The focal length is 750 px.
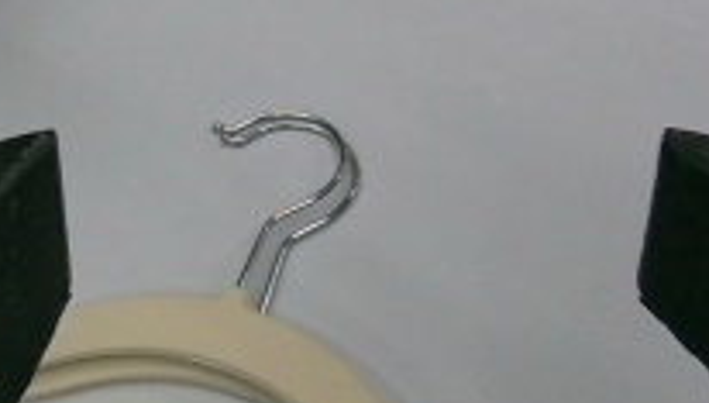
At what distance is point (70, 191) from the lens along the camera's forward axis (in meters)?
0.253

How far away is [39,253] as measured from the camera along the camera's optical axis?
8.8 centimetres

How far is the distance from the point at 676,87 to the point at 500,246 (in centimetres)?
9.8

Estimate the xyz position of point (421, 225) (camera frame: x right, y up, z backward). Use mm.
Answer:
(21, -7, -245)

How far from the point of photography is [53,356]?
0.708 ft

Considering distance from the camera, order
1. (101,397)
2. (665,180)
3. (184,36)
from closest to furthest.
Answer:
(665,180) → (101,397) → (184,36)

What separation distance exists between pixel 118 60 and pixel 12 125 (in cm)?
4.9

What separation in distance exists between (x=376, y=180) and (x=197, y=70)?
0.087 meters

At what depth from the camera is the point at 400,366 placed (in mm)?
218

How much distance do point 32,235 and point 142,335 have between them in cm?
14.1

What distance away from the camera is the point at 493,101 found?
27.6 cm

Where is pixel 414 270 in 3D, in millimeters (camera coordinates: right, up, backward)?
(18, -21, -236)

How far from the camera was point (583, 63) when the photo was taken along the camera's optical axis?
0.286 meters

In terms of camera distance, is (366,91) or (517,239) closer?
(517,239)

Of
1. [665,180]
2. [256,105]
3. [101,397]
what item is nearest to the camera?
[665,180]

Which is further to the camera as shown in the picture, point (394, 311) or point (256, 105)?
point (256, 105)

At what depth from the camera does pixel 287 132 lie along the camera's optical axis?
0.268m

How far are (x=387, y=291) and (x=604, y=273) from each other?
6.5 cm

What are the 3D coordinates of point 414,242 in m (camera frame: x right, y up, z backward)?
(0.018, -0.012, -0.241)

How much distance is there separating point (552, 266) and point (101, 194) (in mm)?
149

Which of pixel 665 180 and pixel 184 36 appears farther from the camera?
pixel 184 36

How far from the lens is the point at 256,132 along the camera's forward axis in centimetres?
26.7

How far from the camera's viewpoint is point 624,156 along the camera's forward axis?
0.856 feet
